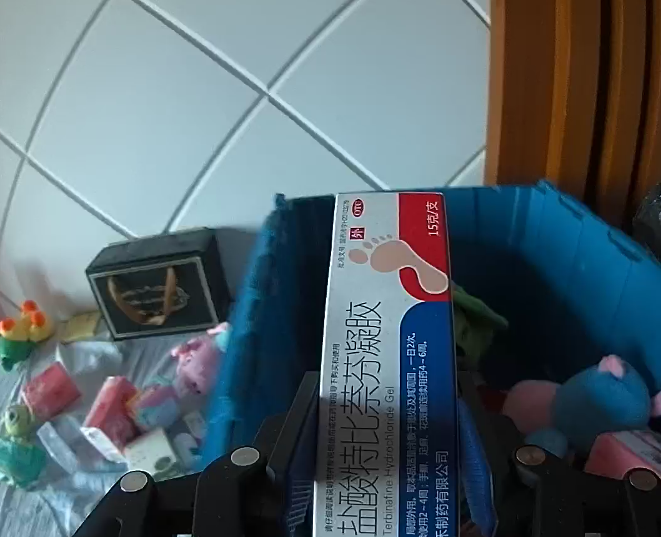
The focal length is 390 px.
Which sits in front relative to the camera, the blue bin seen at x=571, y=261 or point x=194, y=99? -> The blue bin seen at x=571, y=261 is nearer the lens.
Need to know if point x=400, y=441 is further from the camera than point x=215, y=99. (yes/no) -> No
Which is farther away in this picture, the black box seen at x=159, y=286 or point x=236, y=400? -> The black box seen at x=159, y=286.
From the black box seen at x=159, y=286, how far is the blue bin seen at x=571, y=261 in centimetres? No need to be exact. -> About 69 cm, straight-line.
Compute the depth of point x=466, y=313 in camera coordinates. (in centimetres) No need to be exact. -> Close to 42 cm.
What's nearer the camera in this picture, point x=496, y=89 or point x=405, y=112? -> Should be point x=496, y=89.
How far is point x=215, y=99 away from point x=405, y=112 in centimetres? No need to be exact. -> Around 37 cm, point to point.
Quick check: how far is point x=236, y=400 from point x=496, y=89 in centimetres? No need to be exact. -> About 67 cm, straight-line.
